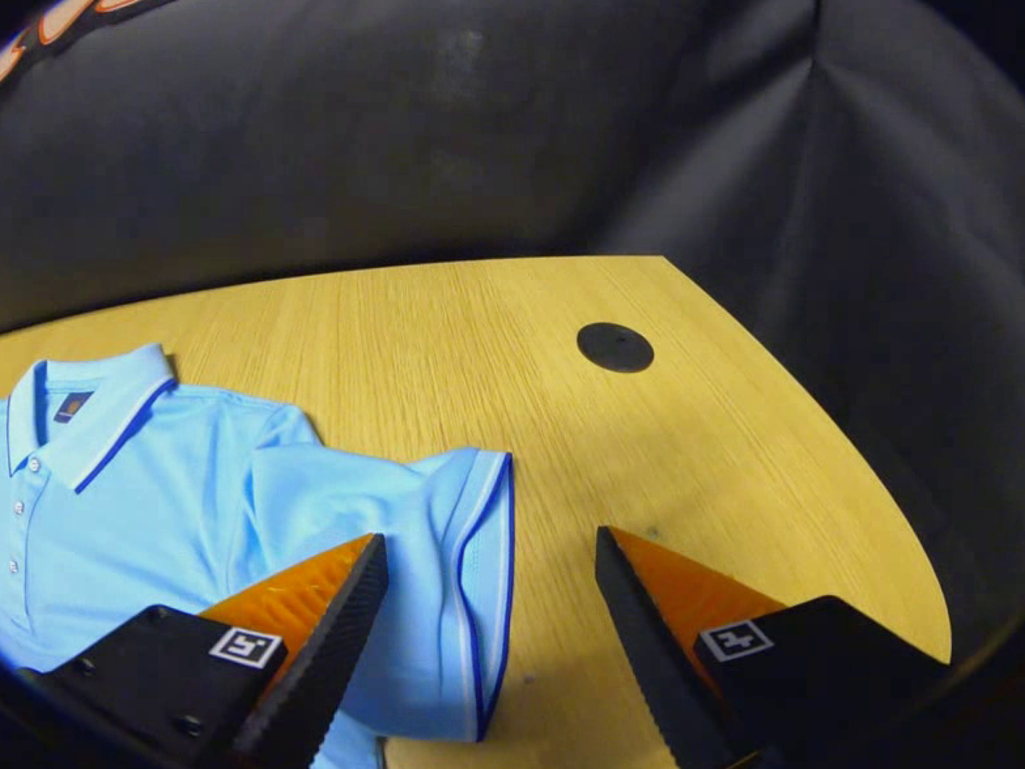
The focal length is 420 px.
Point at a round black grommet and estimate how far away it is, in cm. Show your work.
Location: (615, 347)
Edges: (576, 337), (654, 357)
Size in the image = sqrt((654 - 576)^2 + (357 - 337)^2) = 81 px
True size ≈ 5.7 cm
Distance from the camera = focal length * true size / size in the image = 420 * 5.7 / 81 = 29.6 cm
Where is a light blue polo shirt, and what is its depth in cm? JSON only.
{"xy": [168, 496], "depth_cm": 15.2}
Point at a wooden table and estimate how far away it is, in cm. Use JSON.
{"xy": [704, 446], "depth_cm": 21.2}
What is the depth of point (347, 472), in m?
0.18
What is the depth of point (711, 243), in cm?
44.6
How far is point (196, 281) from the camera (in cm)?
28.9
